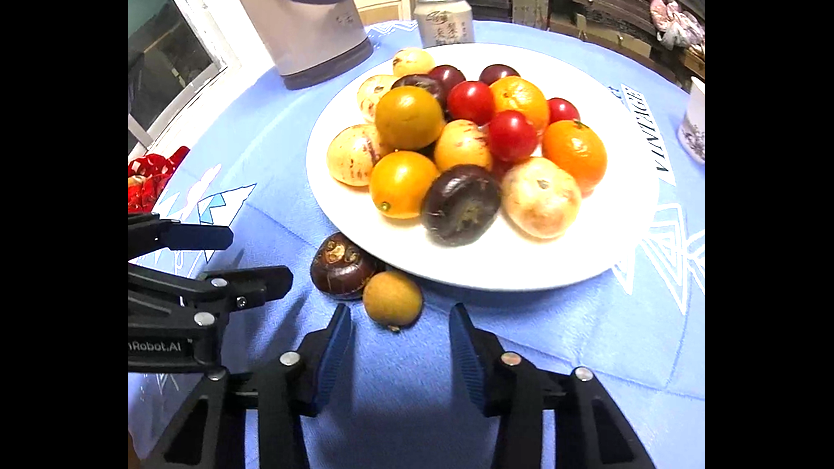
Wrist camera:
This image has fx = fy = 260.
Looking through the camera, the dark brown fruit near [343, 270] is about 125 millimeters away.
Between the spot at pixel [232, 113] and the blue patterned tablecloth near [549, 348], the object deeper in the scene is the spot at pixel [232, 113].
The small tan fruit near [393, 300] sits 113 millimeters from the camera.
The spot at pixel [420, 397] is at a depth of 109 millimeters.
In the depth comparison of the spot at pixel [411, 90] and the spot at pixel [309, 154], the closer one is the spot at pixel [411, 90].
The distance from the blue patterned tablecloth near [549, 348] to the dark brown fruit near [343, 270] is 115 millimeters.
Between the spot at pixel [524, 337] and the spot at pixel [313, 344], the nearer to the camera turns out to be the spot at pixel [313, 344].
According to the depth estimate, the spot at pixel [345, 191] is 157 millimeters from the camera.
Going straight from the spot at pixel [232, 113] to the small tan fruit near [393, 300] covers 455 millimeters.
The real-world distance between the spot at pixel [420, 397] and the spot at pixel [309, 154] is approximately 161 millimeters.
